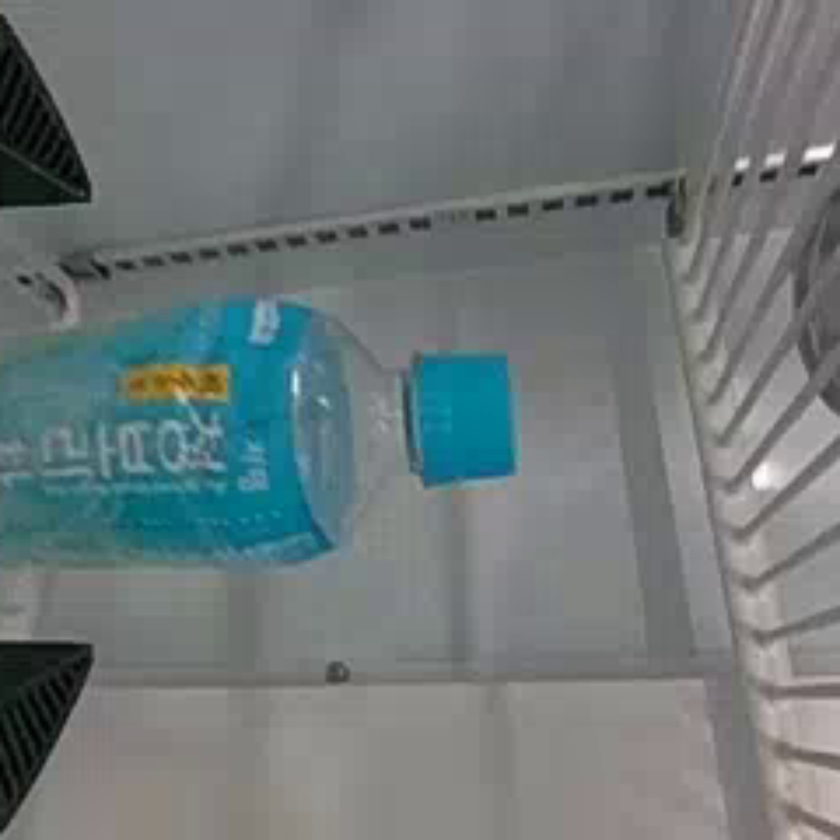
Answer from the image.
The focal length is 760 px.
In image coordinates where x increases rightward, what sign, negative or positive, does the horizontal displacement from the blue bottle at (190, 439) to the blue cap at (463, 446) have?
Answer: positive
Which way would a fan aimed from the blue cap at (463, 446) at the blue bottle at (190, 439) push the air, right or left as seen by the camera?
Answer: left
